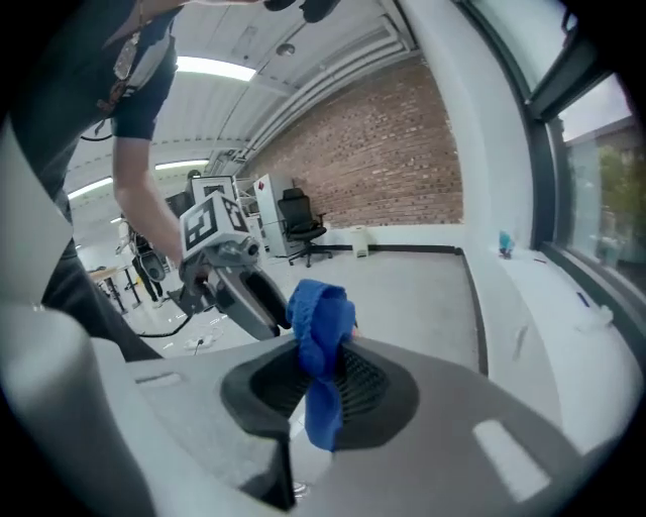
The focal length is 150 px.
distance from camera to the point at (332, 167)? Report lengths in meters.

It's roughly 2.188 m from the lens.

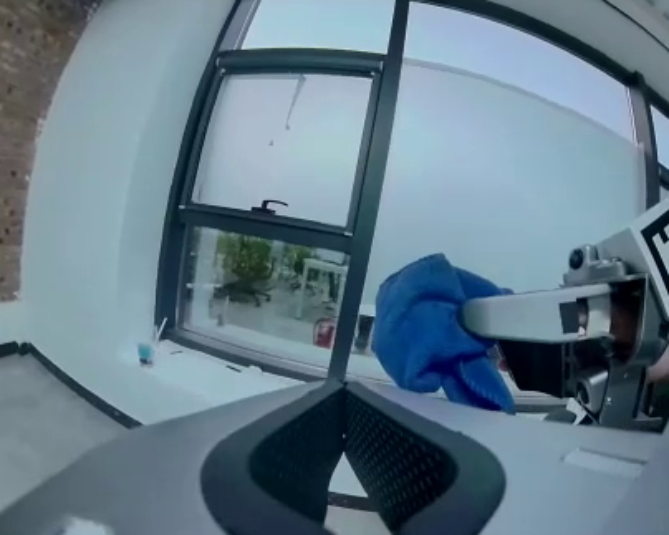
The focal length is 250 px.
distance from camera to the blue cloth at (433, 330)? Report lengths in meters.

It's roughly 0.156 m from the lens.

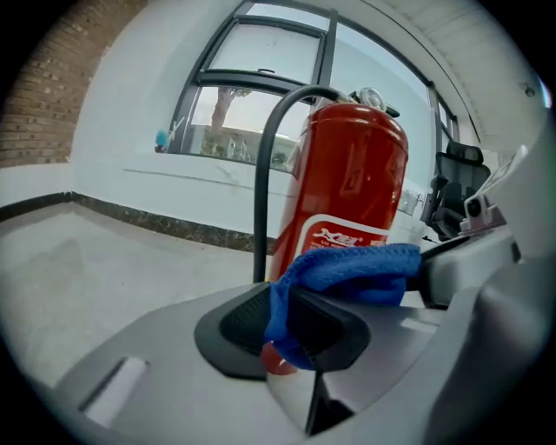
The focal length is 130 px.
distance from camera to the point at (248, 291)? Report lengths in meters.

It's roughly 0.084 m from the lens.

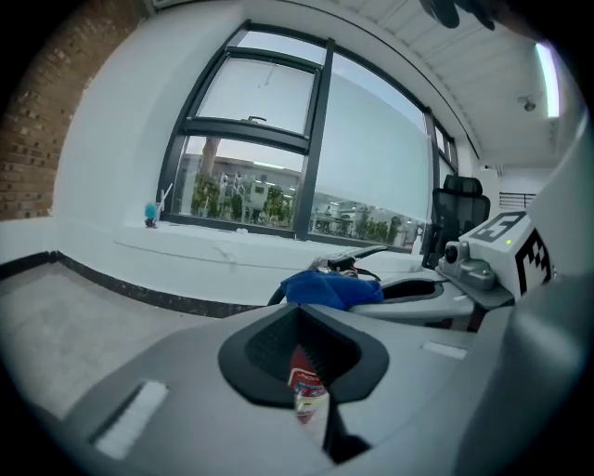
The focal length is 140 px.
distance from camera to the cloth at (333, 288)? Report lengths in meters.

It's roughly 0.107 m from the lens.

